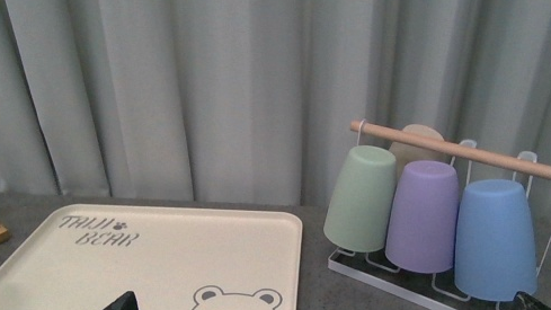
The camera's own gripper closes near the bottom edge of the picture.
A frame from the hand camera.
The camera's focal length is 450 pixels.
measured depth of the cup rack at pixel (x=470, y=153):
47.7 centimeters
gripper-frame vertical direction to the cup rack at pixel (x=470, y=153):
down
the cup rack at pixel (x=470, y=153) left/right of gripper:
right
